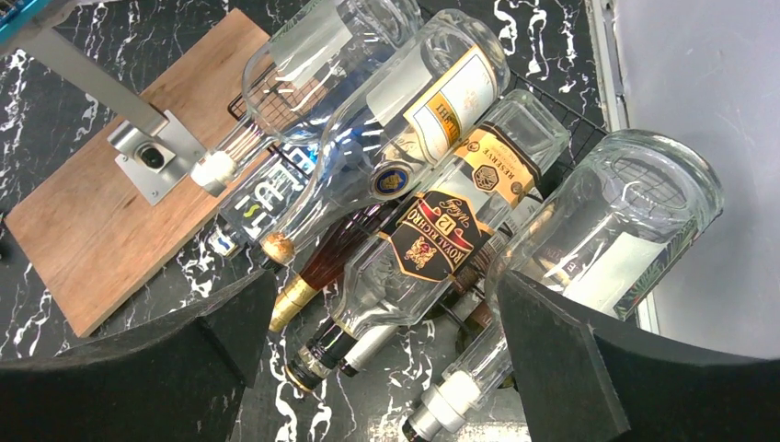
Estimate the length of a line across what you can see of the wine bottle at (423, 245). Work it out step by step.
Real size ≈ 27.6 cm
Edge pixels: (298, 383), (548, 111)
Size in pixels = sqrt((548 - 298)^2 + (383 - 111)^2) = 369 px
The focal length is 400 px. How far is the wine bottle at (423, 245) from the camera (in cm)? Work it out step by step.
Depth = focal length * real size / size in pixels = 400 * 27.6 / 369 = 29.9 cm
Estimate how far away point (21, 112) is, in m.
0.603
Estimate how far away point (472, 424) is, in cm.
41.0
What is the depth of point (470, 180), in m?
0.291
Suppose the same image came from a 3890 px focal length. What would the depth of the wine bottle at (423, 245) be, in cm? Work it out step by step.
Depth = focal length * real size / size in pixels = 3890 * 27.6 / 369 = 291.0 cm
